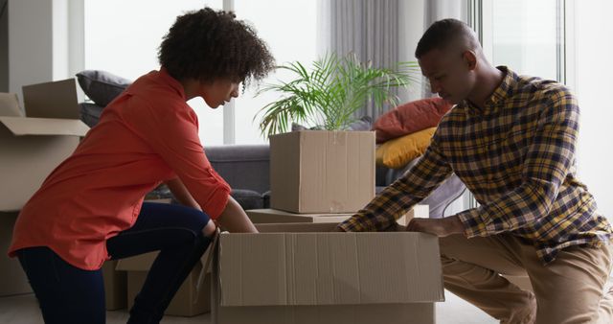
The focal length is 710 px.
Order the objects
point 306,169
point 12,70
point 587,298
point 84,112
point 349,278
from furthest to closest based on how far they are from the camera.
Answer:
point 12,70 > point 84,112 > point 306,169 > point 587,298 > point 349,278

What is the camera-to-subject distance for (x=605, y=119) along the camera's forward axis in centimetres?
348

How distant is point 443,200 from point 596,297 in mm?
1782

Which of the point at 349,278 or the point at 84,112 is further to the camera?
the point at 84,112

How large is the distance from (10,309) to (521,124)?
2107 millimetres

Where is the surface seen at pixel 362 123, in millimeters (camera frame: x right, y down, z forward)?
(319, -221, 4023)

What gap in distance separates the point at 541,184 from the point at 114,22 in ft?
16.0

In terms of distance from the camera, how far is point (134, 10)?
5707 millimetres

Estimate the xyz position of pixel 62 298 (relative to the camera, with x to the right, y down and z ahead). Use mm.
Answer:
(-460, 257, 1334)

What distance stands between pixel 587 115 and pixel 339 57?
203 centimetres

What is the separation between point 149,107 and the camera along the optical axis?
143cm

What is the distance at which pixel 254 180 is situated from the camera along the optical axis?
3941 mm

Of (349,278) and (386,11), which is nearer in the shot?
(349,278)

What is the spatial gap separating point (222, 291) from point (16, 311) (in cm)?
190

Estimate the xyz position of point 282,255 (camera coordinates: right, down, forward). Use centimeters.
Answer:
(-4, 15, 116)

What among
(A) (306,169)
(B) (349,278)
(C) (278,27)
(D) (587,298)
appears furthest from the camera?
(C) (278,27)

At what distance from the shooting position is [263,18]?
5.59 meters

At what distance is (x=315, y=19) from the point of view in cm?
557

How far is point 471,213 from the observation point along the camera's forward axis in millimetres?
1438

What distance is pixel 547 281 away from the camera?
1585mm

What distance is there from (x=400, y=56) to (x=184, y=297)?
9.45 ft

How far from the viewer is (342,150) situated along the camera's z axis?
8.04 ft
